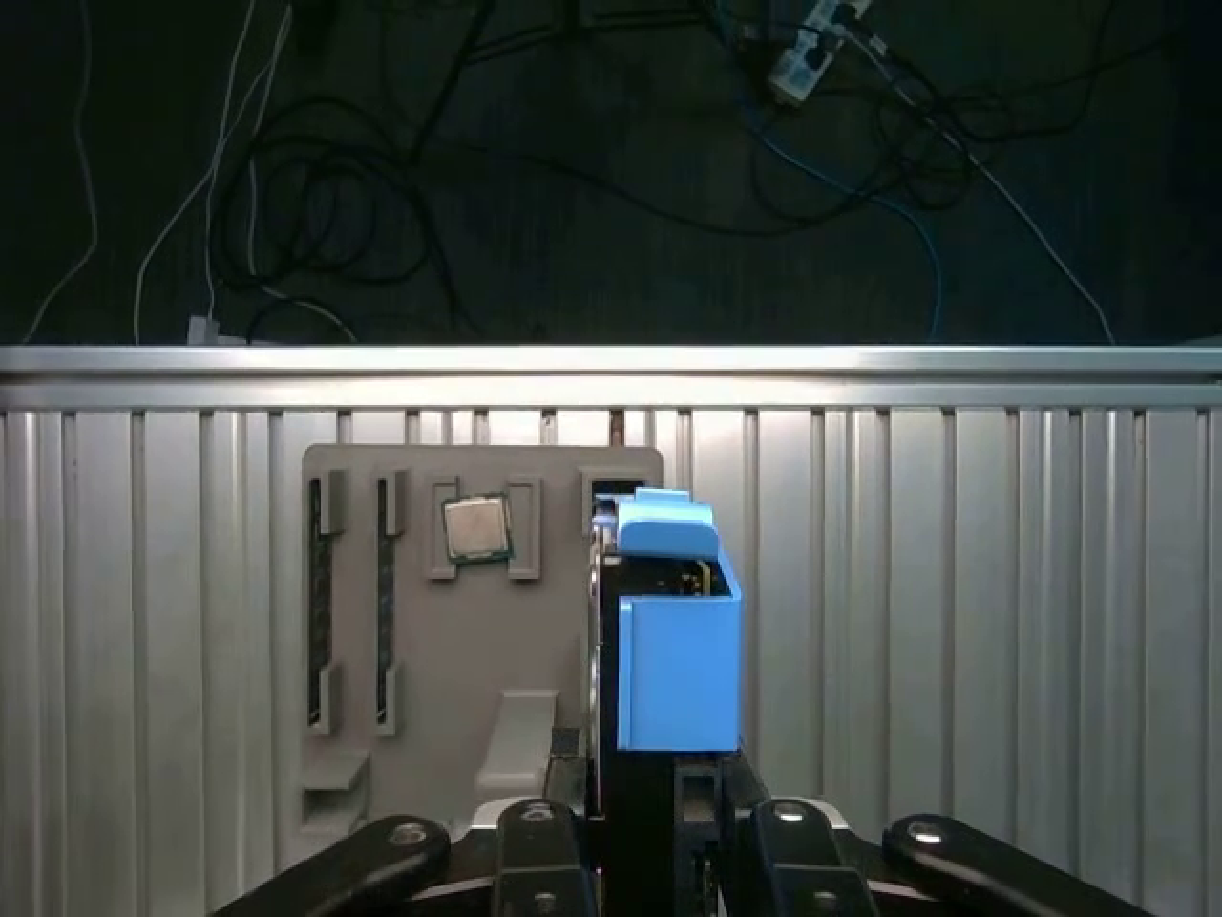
Question: Would nudging the processor chip @ (478, 530) leftward in the camera's view give it more room from the disk @ (669, 612)?
[A] yes
[B] no
Answer: [A] yes

Question: To widen the gap between the processor chip @ (478, 530) and the disk @ (669, 612), which way in the picture should the processor chip @ (478, 530) be slid, left or right?
[A] left
[B] right
Answer: [A] left

Question: If a photographer sorted just the processor chip @ (478, 530) and the disk @ (669, 612) into near and far layers, would the disk @ (669, 612) go in the foreground or the background?
[A] the foreground
[B] the background
Answer: [A] the foreground

